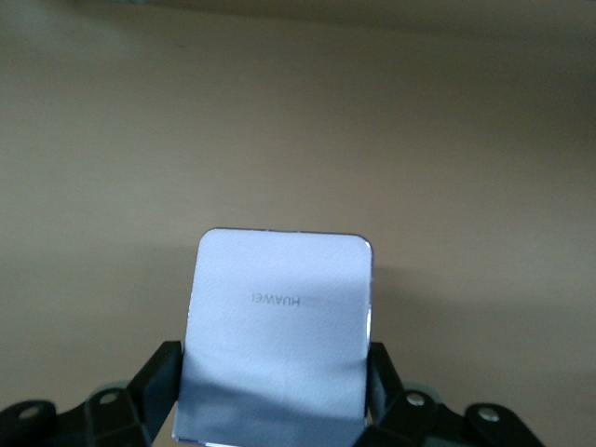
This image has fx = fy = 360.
1. How far does the phone at (279, 326) lie from the point of view of this shot?
Approximately 14 cm.
2. How much is the distance from the point at (559, 168) to the phone at (279, 326)?
Approximately 25 cm.
3. For this image, determine the depth of the point at (558, 353).
Approximately 25 cm.
4. Find the difference in distance from the camera, the point at (163, 236) versus the point at (232, 376).
Approximately 12 cm.
5. which one is more distant the point at (559, 168) or the point at (344, 390)
The point at (559, 168).
